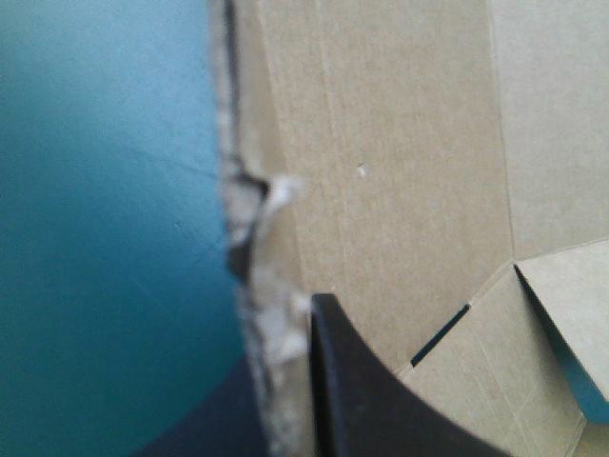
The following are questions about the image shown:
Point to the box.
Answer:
(400, 143)

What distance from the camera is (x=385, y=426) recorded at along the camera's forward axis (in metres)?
0.064

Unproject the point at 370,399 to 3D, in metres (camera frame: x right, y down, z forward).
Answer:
(0.011, 0.029, 0.072)

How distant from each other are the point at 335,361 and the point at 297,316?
22 millimetres

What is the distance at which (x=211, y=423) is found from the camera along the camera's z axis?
0.067m

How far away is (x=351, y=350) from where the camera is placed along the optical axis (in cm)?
8.8

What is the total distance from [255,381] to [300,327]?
0.97 inches

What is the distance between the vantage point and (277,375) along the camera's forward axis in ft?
0.266

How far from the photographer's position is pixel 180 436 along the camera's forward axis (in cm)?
6.3

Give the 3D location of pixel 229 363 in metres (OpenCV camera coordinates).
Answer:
(-0.039, 0.087, 0.262)

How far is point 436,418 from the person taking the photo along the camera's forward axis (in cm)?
6.6

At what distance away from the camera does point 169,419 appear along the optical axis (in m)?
0.255

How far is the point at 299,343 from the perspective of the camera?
98mm
